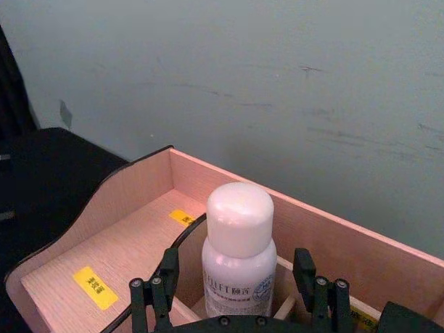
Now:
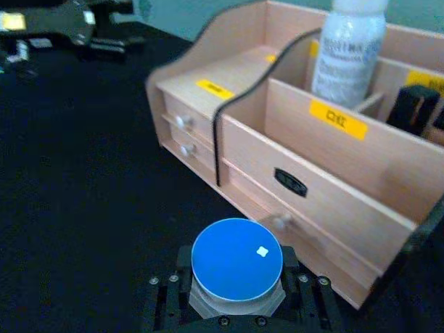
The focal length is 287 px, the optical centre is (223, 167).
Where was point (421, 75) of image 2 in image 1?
hidden
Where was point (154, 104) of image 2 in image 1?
[19, 303]
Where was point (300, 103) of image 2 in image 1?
hidden
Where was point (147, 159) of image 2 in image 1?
out of view
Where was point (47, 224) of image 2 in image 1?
out of view
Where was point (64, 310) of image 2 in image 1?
out of view
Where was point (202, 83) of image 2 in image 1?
[81, 274]
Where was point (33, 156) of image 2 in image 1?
out of view
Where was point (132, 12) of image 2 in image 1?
[9, 168]
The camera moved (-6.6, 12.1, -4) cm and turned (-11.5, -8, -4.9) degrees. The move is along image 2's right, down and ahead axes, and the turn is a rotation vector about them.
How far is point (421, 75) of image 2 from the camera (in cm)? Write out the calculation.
Same point in image 1: hidden, so can't triangulate
Estimated depth ≈ 21.6 cm
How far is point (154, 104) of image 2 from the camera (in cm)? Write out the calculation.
Same point in image 1: (19, 303)
Lens distortion: small
Without the rotation = (19, 303) rotated by (11.5, 8, 4.9) degrees = (77, 217)
Disparity in y = 217 - 104 = 113 px
Pixels from centre = 217 - 167 = 50 px
Depth = (focal length * move down - pixels from centre * move ahead) / disparity = (287 * 12.1 - 50 * (-4)) / 113 = (3472.7 - (-200)) / 113 = 3672.7 / 113 = 32.5 cm
